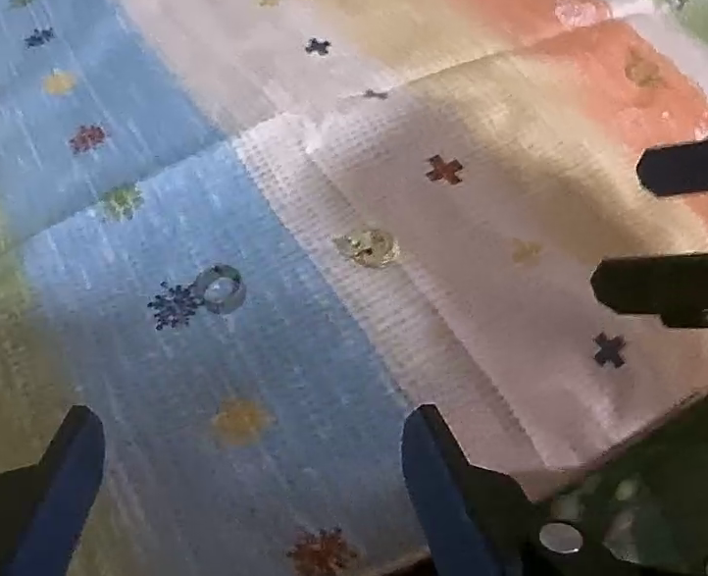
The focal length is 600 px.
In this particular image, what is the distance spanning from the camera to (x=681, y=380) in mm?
236

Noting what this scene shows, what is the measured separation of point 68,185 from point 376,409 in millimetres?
181

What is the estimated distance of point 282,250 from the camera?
0.257 metres

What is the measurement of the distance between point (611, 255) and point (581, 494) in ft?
0.387

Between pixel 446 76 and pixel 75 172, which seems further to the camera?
pixel 446 76

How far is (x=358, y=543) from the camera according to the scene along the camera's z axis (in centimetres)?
19.7

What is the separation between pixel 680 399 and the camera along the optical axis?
23.2 cm

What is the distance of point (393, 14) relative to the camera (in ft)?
1.180

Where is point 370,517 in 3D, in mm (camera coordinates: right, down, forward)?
(8, 80, 202)

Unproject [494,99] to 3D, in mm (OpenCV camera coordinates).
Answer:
(81, -103, 320)

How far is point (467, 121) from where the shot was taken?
308mm

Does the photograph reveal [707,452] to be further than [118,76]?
No

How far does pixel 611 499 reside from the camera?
201mm

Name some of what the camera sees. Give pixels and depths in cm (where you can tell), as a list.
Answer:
- silver ring (223,288)
- striped bedspread (144,212): 26.1 cm

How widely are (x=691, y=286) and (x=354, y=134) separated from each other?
0.196m

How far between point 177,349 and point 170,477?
0.171 feet

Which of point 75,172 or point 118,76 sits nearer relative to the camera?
point 75,172

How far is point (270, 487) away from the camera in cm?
20.4
